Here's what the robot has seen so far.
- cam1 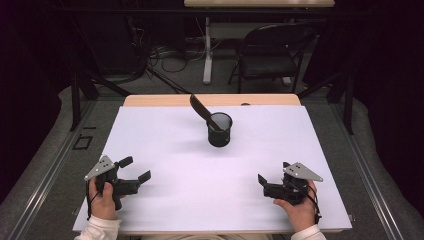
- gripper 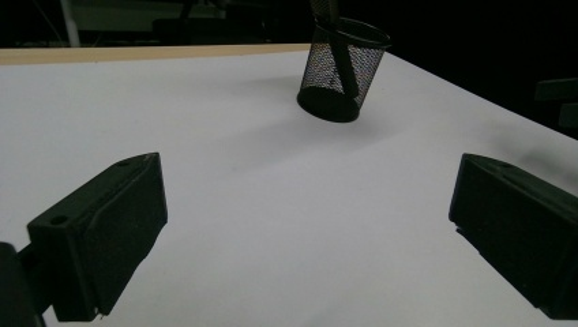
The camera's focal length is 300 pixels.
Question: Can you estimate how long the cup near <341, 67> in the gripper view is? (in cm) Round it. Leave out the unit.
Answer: 13

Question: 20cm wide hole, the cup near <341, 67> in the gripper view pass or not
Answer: yes

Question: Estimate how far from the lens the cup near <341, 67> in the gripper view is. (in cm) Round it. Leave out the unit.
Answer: 32

